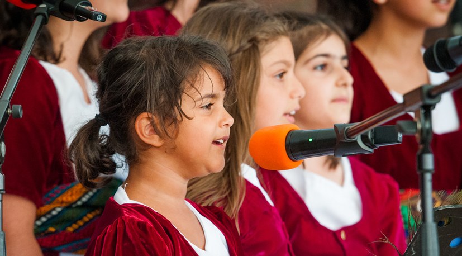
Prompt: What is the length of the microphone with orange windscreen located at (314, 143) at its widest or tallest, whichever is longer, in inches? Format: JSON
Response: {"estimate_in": 9.5}

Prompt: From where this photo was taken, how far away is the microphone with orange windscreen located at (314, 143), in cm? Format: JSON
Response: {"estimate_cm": 154.2}

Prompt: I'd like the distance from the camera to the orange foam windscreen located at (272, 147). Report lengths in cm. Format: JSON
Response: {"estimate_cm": 159.6}

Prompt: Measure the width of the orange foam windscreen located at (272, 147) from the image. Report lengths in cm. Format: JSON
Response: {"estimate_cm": 7.1}

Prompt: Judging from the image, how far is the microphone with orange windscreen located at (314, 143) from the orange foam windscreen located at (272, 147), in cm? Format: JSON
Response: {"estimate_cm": 8.3}

